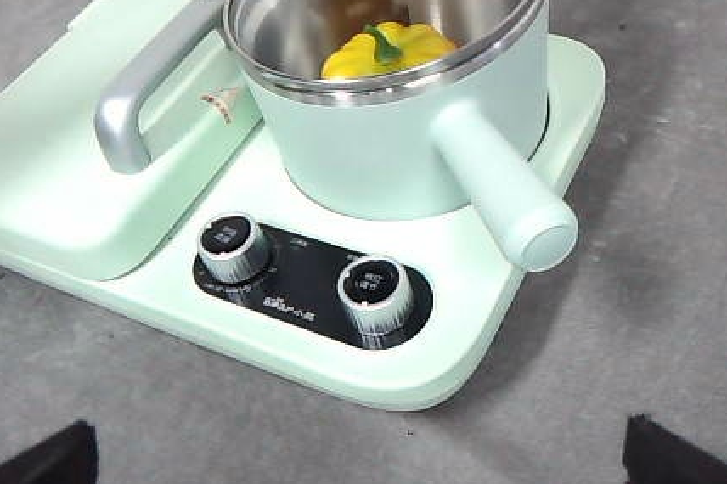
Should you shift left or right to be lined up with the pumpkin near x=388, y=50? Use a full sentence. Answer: Relative to my fingers, the pumpkin near x=388, y=50 is on my right.
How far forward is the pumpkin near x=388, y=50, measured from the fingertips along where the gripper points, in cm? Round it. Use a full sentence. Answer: Along the tool axis, the pumpkin near x=388, y=50 sits beyond the tool tip by 30cm.
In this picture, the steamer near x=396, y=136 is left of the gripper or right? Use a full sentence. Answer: The side of the gripper that the steamer near x=396, y=136 is on is the right.
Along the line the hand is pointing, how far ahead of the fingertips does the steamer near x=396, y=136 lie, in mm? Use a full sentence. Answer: Looking down the gripper's axis, the fingertips are behind the steamer near x=396, y=136 by 242mm.
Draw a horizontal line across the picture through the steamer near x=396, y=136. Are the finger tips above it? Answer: No.
